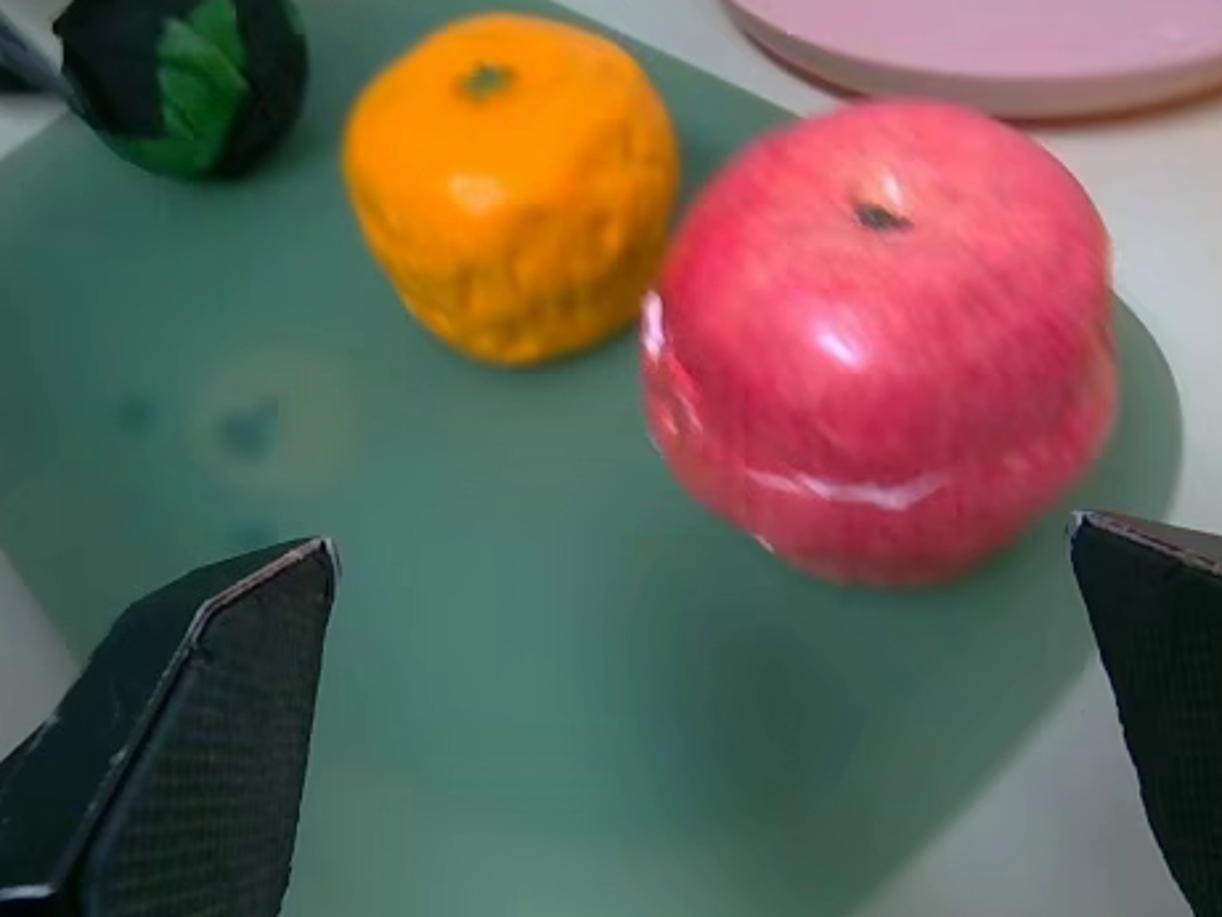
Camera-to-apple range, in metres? 0.145 m
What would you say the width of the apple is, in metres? 0.072 m
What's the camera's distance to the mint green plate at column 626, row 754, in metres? 0.180 m
